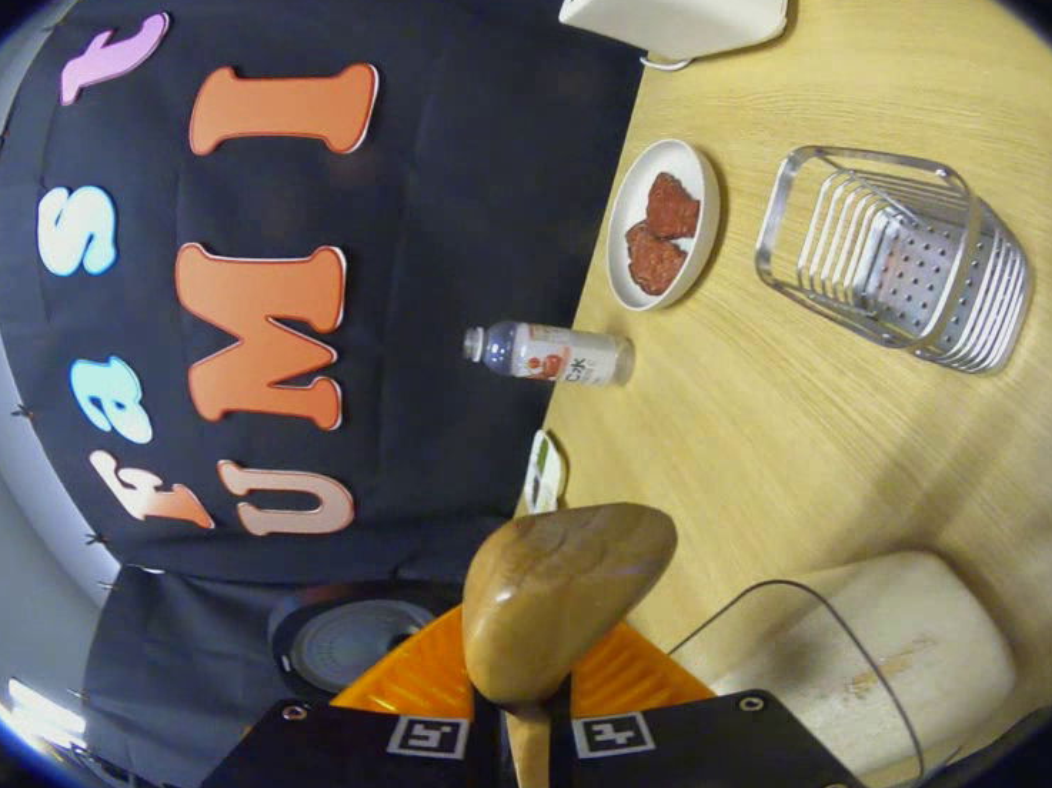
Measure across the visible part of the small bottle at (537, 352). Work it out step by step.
Actual span ≈ 18.4 cm
Edges: (463, 342), (631, 365)
Apparent span = sqrt((631 - 463)^2 + (365 - 342)^2) = 170 px
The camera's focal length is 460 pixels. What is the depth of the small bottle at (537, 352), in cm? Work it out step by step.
Distance from the camera = focal length * actual span / apparent span = 460 * 18.4 / 170 = 49.8 cm
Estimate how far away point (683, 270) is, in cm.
36.2
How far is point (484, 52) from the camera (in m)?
0.47
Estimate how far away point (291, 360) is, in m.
0.70
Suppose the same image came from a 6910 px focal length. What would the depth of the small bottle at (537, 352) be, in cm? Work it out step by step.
Distance from the camera = focal length * actual span / apparent span = 6910 * 18.4 / 170 = 747.9 cm
